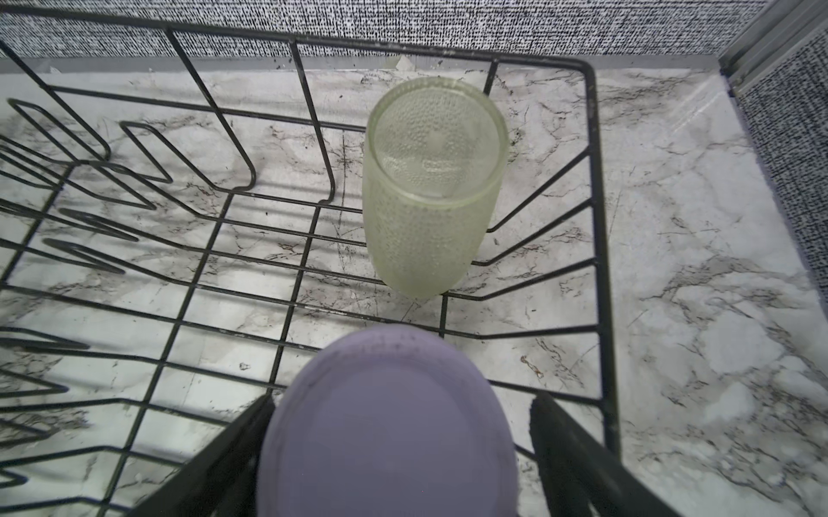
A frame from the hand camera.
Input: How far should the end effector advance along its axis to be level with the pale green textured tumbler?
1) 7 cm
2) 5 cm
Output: 2
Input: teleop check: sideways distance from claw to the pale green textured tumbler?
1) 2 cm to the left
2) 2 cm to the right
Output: 2
